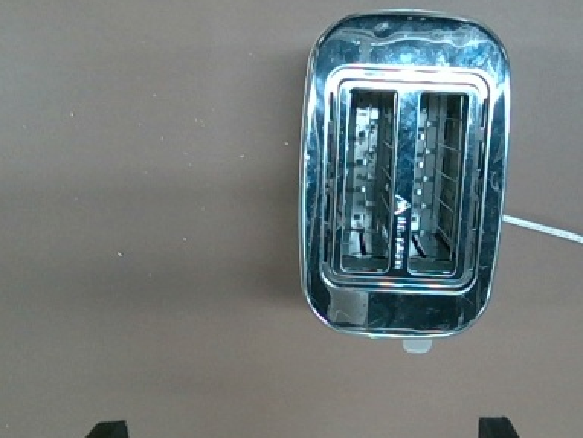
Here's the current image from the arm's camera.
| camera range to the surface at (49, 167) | 0.644 m |
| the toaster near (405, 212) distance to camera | 0.440 m |
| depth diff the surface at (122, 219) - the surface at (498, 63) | 0.233 m |
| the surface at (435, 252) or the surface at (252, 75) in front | the surface at (435, 252) |
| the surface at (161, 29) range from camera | 0.609 m |
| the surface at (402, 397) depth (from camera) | 0.657 m |
